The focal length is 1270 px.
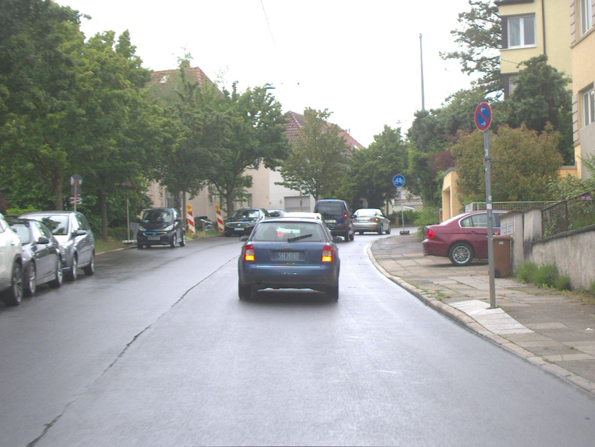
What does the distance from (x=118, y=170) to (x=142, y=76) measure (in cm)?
373

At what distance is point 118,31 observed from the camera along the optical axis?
162ft

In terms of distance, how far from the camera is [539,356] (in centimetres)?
1373

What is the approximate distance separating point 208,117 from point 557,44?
18243mm

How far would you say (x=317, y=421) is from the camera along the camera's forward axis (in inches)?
358

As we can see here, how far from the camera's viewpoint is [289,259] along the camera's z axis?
20540mm

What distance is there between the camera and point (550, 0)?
65.4 metres

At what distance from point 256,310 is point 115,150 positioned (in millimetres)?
28560

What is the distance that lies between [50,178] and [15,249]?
97.8 ft

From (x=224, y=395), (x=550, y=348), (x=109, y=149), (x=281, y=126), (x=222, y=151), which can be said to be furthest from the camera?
(x=281, y=126)

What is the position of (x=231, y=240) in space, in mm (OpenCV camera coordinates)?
(-3500, 895, 67440)

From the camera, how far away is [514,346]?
14728 millimetres

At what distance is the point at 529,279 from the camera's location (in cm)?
2500

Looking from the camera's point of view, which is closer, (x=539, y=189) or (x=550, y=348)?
(x=550, y=348)

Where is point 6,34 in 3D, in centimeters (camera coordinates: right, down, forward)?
(-517, -333, 2262)

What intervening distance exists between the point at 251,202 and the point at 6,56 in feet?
180

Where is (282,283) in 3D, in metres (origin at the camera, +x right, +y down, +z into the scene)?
(-0.25, 0.97, 20.72)

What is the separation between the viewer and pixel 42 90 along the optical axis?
1113 inches

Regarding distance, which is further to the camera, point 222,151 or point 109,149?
point 222,151

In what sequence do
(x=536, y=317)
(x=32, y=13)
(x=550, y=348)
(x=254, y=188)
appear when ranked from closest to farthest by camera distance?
(x=550, y=348), (x=536, y=317), (x=32, y=13), (x=254, y=188)

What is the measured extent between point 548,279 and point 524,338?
786 centimetres

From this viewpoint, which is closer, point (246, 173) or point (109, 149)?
point (109, 149)

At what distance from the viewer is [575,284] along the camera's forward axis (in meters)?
21.8
